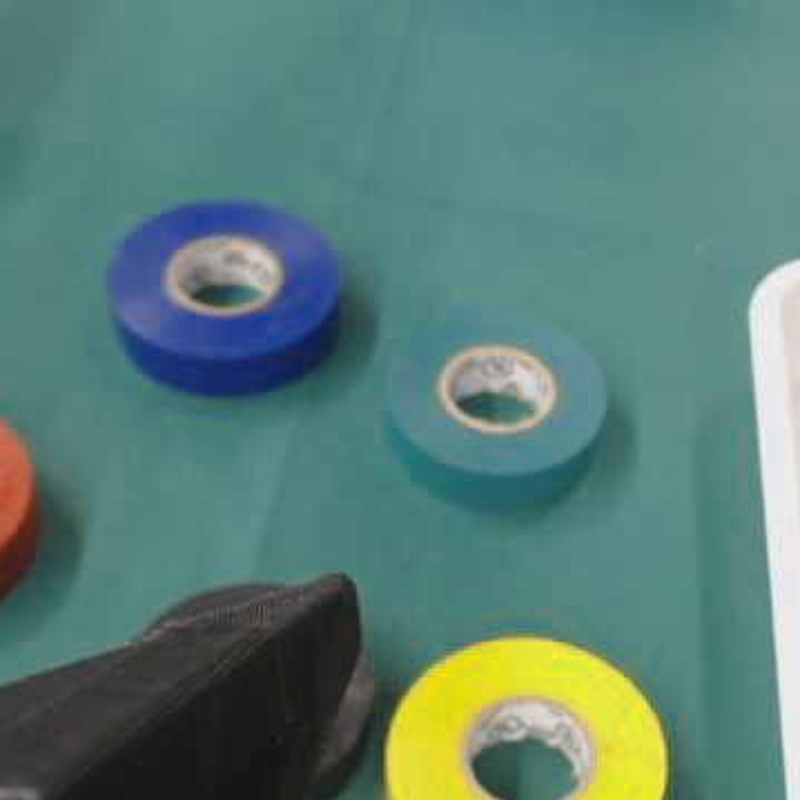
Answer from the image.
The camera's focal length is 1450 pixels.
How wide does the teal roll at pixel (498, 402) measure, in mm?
Just about 67 millimetres.
